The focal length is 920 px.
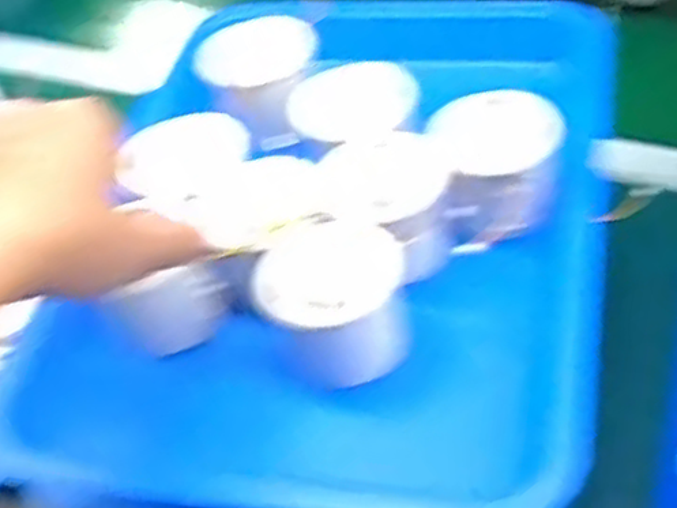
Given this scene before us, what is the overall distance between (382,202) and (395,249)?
1.33 inches

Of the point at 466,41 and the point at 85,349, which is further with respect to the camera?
the point at 466,41

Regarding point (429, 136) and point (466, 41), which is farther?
point (466, 41)

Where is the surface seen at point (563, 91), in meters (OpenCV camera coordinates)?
(0.141, -0.102, 0.559)

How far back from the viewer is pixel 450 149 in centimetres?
44.0

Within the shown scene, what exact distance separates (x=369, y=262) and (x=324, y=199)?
4.9 cm

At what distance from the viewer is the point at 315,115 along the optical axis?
0.47 metres

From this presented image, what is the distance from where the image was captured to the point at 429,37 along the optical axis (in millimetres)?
580

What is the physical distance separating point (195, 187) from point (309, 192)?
0.06m

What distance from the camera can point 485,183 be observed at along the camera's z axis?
42.9 centimetres

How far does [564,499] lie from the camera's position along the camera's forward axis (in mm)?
354

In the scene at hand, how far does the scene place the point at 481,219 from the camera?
0.44 meters

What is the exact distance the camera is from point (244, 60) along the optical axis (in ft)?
1.73

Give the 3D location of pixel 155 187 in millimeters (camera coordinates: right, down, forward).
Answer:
(-88, -33, 462)

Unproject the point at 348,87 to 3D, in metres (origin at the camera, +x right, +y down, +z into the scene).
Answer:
(0.006, -0.087, 0.479)

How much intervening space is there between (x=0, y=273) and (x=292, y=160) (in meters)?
0.20

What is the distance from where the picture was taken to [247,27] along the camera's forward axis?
0.52m

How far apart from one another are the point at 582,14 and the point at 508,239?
15.9cm

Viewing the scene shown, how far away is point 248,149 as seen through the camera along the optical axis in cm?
47.2

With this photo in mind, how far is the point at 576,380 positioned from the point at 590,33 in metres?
0.24
